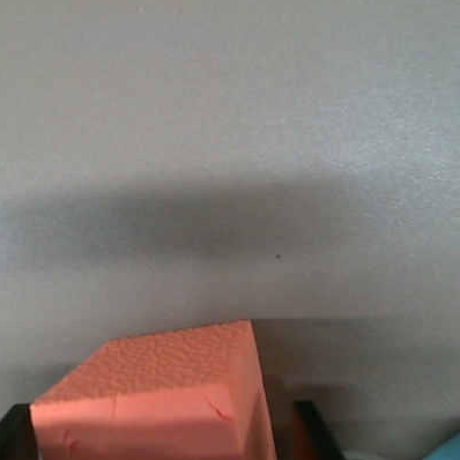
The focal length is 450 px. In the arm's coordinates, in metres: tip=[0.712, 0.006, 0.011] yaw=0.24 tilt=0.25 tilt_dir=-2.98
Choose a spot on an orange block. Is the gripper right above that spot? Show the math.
Orange block: at (154, 432)
Where the gripper would land: (165, 409)
Gap right in the picture ≈ 0.011 m (measured in the arm's xy plane; from this camera angle, the point appears left of the landing spot)
Gap up in the picture ≈ 0.016 m (measured in the arm's xy plane; from this camera angle, the point appears below the landing spot)
Picture right, in the arm's axes = (cos(yaw), sin(yaw)) = (cos(0.24), sin(0.24)) = (0.971, 0.238)
Picture up, in the arm's axes = (-sin(yaw), cos(yaw)) = (-0.238, 0.971)
Move = gap right × picture right + gap up × picture up = 0.011 × (0.971, 0.238) + 0.016 × (-0.238, 0.971) = (0.007, 0.018) m
Target = tip + move = (0.712, 0.006) + (0.007, 0.018) = (0.719, 0.024) m
Length of the move = √(0.007² + 0.018²) = 0.019 m
Lined up (within 0.02 m)? 0.019 < 0.02, so yes
